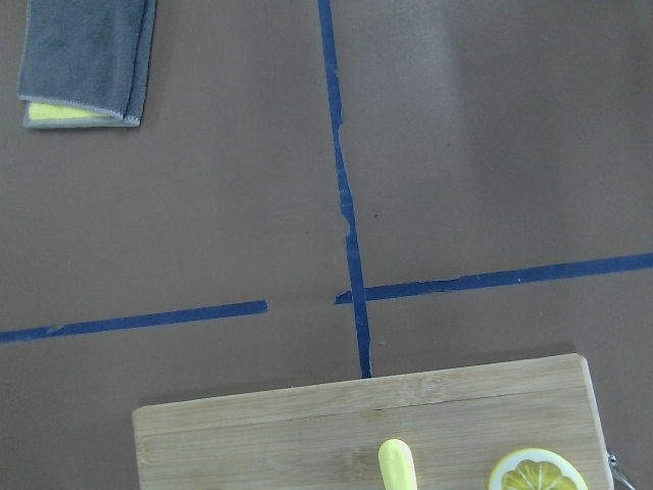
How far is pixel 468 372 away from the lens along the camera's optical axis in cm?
31.8

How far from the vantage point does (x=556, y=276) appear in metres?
0.33

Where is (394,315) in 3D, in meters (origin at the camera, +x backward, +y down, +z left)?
(-0.347, 0.053, -0.049)

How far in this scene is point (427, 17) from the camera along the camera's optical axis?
1.176ft

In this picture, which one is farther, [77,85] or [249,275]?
[77,85]

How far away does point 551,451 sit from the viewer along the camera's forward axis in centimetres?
29.7

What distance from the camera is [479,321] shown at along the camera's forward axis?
33.3 centimetres

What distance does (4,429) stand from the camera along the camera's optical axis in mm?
414

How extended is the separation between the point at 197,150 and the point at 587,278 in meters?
0.31

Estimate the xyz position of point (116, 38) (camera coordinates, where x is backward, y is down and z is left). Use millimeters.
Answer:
(-403, -176, 181)

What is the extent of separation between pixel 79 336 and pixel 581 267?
400mm

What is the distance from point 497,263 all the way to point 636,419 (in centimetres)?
13.2

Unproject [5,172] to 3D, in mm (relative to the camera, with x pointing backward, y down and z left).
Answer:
(-434, -66, 297)

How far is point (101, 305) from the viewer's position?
401 mm

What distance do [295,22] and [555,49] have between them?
198mm

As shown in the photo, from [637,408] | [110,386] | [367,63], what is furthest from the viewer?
[110,386]

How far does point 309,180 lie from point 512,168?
150 millimetres

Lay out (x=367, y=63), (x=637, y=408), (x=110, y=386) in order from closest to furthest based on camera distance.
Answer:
(x=637, y=408) < (x=367, y=63) < (x=110, y=386)

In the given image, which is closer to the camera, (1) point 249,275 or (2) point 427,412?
(2) point 427,412

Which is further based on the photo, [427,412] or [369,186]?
[369,186]

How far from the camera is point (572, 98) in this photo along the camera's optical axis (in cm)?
33.1

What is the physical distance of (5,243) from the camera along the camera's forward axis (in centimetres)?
42.8

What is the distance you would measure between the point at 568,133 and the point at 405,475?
259mm
